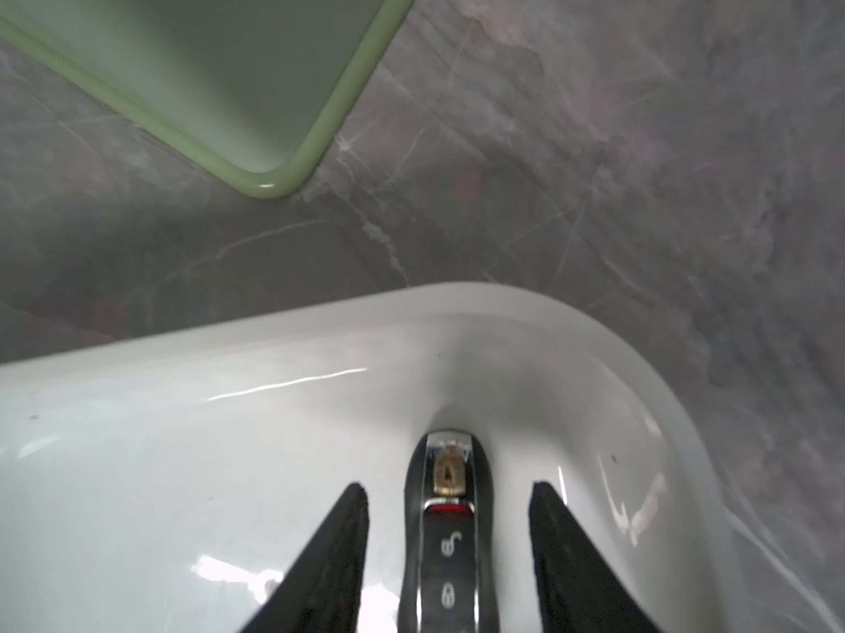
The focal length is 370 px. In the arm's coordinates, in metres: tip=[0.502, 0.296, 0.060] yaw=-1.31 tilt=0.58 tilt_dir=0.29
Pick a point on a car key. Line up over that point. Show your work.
Car key: at (449, 550)
Where the gripper would land: (439, 473)
Error right in the picture ≈ 0.003 m
Error up in the picture ≈ -0.020 m
Picture right, in the arm's axes = (cos(yaw), sin(yaw)) = (cos(-1.31), sin(-1.31)) = (0.258, -0.966)
Picture up, in the arm's axes = (-sin(yaw), cos(yaw)) = (0.966, 0.258)
Move = error right · picture right + error up · picture up = 0.003 · (0.258, -0.966) + (-0.020) · (0.966, 0.258) = (-0.019, -0.008) m
Goal = tip + move = (0.502, 0.296) + (-0.019, -0.008) = (0.483, 0.288) m
Length of the move = √((-0.019)² + (-0.008)²) = 0.021 m
Lined up before moving (within 0.02 m)? 0.021 ≥ 0.02, so no
